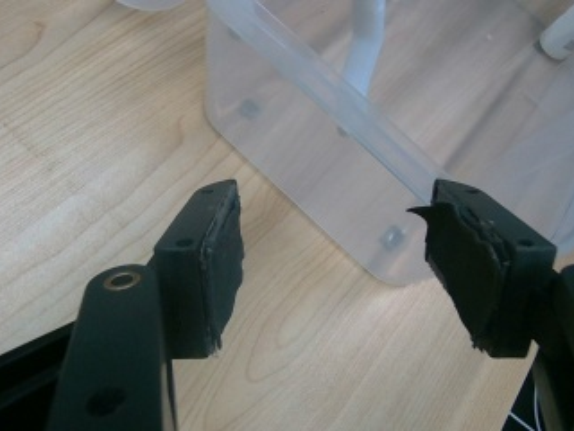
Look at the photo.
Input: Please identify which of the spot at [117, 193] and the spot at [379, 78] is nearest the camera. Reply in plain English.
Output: Looking at the spot at [117, 193] and the spot at [379, 78], the camera sits closer to the spot at [117, 193].
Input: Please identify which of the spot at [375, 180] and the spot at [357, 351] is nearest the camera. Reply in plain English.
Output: Looking at the spot at [375, 180] and the spot at [357, 351], the camera sits closer to the spot at [375, 180].
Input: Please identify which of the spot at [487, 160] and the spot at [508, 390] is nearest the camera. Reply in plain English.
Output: Looking at the spot at [487, 160] and the spot at [508, 390], the camera sits closer to the spot at [508, 390].
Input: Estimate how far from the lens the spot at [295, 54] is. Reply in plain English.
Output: The spot at [295, 54] has a depth from the camera of 138 mm.
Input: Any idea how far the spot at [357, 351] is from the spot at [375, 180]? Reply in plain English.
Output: Straight-line distance, the spot at [357, 351] to the spot at [375, 180]: 98 mm.
